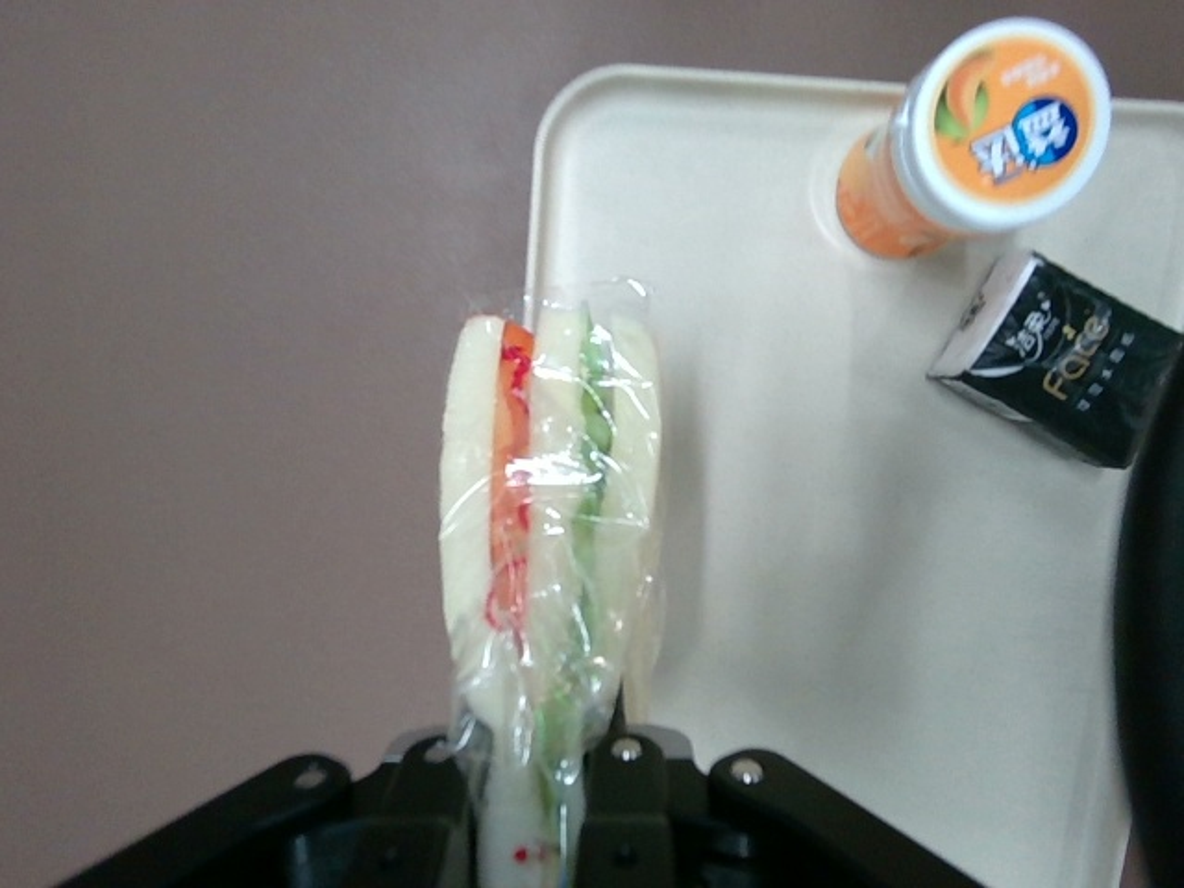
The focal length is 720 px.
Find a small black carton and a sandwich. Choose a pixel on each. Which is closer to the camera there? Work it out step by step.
Small black carton: at (1059, 361), depth: about 25.0 cm
Sandwich: at (546, 537), depth: about 13.0 cm
Comparison: 13.0 < 25.0
Answer: sandwich
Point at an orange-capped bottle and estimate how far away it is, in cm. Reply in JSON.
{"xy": [972, 139], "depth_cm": 19.3}
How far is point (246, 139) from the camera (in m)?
0.282
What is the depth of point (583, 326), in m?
0.150
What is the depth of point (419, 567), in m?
0.300
